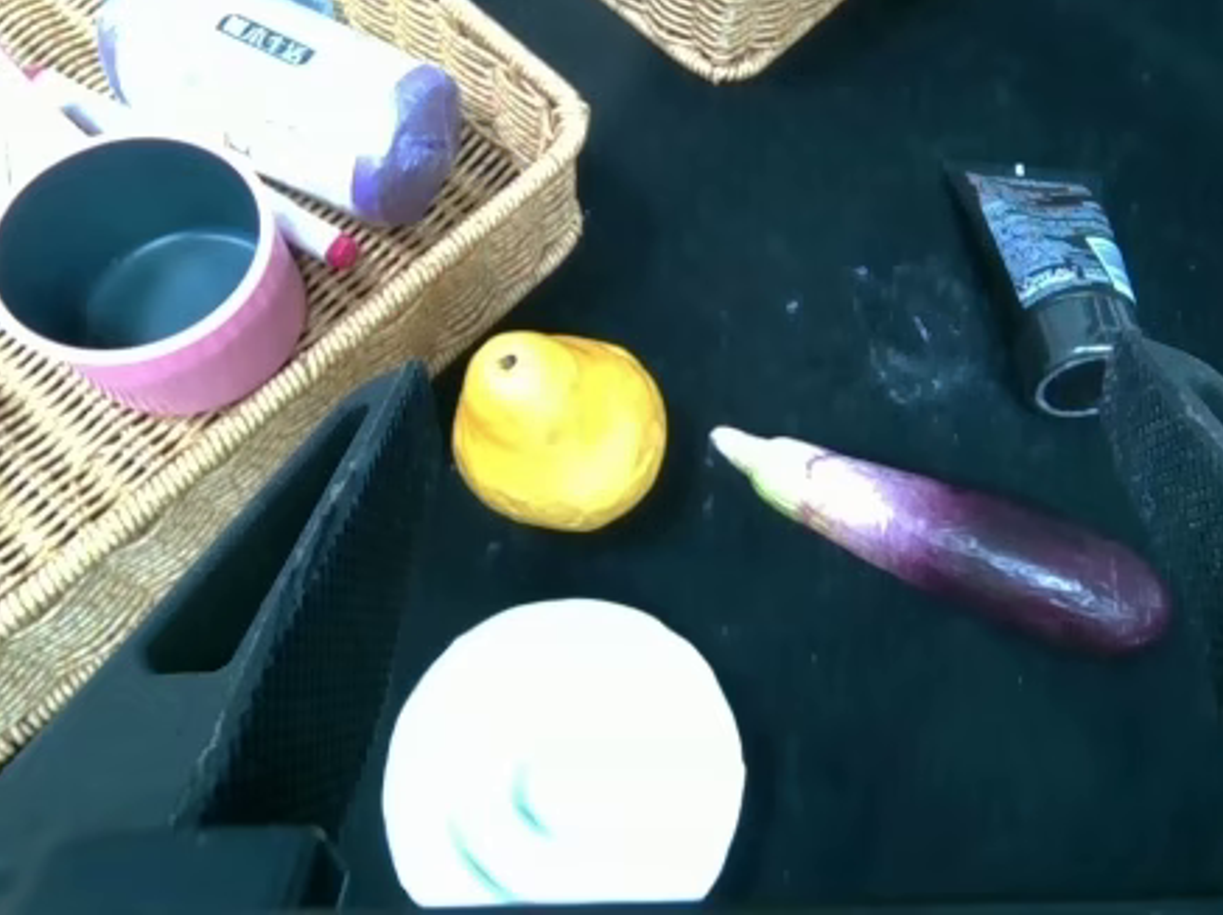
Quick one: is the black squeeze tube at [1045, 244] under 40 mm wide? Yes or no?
no
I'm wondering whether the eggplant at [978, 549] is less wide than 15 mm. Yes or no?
no
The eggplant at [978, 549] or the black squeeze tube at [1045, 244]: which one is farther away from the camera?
black squeeze tube
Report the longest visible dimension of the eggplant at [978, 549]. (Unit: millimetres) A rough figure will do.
168
